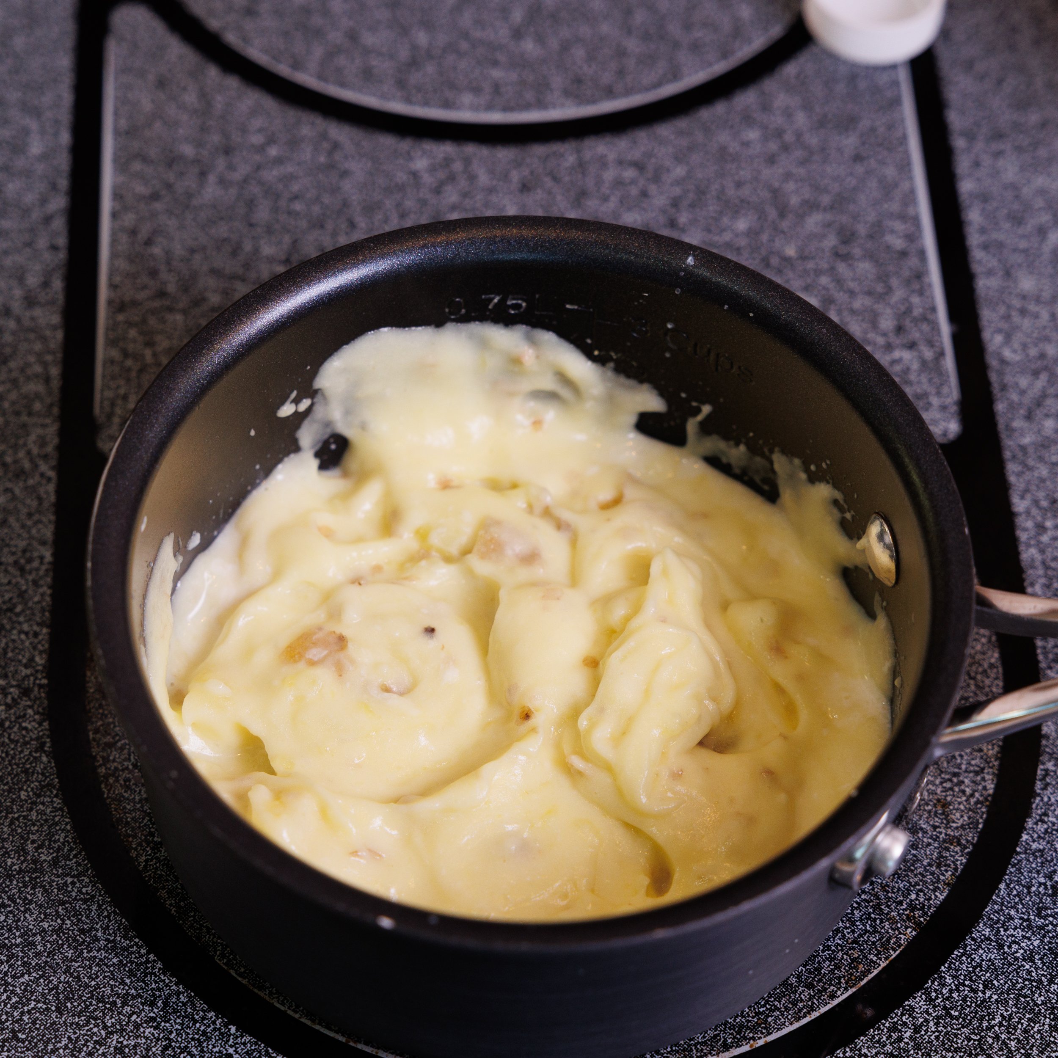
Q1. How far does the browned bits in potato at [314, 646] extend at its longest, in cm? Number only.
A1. 1.3

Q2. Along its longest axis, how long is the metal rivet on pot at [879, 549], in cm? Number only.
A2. 1.4

